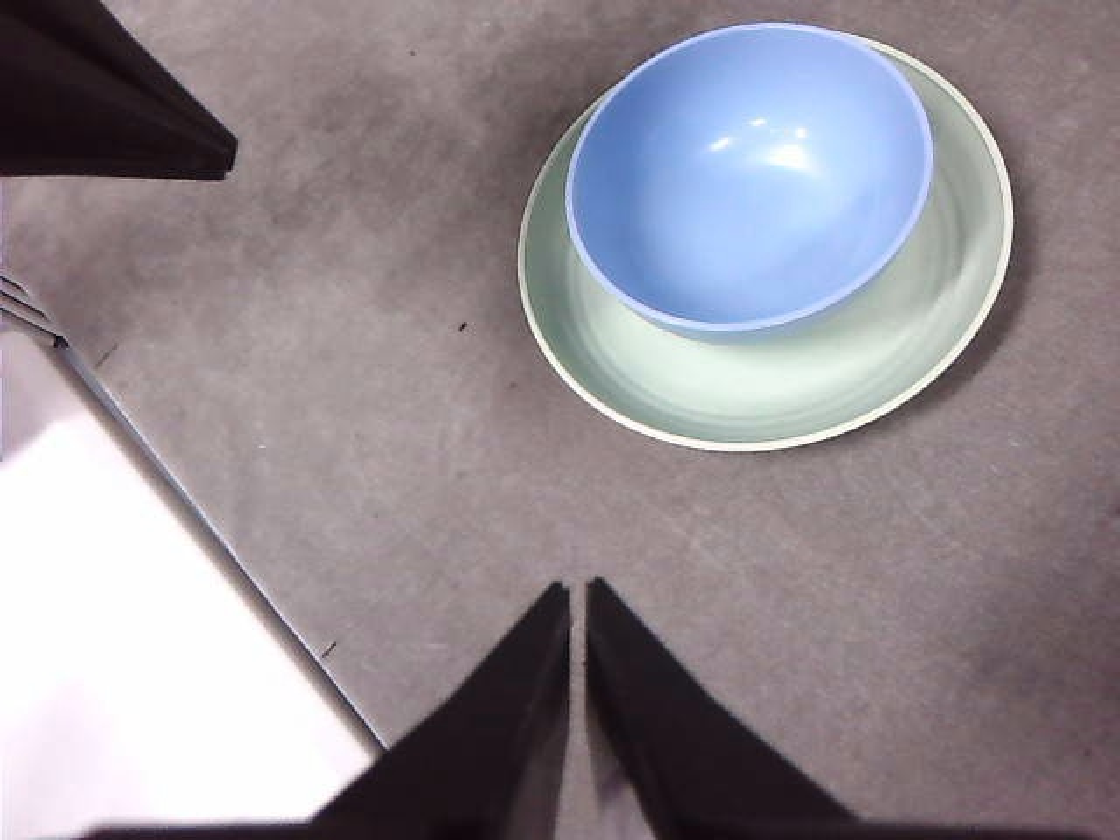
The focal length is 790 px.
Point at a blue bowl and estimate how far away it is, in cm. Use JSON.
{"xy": [748, 175], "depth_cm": 35.4}
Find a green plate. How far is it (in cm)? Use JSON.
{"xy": [818, 377], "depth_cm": 32.0}
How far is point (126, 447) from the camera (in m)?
0.410
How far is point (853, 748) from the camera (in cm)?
27.8
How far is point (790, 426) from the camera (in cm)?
30.8
